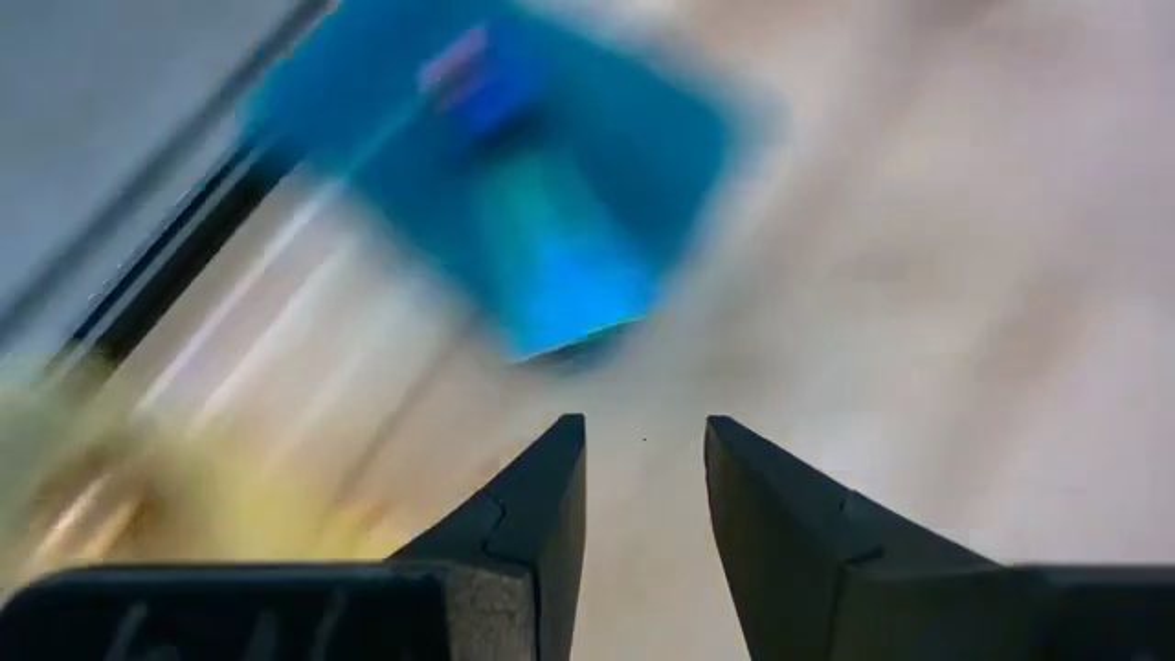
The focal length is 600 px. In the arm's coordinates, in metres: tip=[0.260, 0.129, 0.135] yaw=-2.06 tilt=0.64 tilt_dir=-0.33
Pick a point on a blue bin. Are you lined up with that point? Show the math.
Blue bin: at (551, 202)
Spot straight below the gripper: (659, 479)
Offset right in the image ~ -0.045 m
Offset up in the image ~ 0.125 m
Image right, in the arm's axes = (cos(yaw), sin(yaw)) = (cos(-2.06), sin(-2.06)) = (-0.470, -0.883)
Image up, in the arm's axes = (-sin(yaw), cos(yaw)) = (0.883, -0.470)
Move = offset right * image right + offset up * image up = -0.045 * (-0.470, -0.883) + 0.125 * (0.883, -0.470) = (0.132, -0.019) m
Goal = tip + move = (0.260, 0.129) + (0.132, -0.019) = (0.392, 0.110) m
Length of the move = sqrt(0.132**2 + (-0.019)**2) = 0.133 m
Lined up (within 0.02 m)? 0.133 >= 0.02, so no
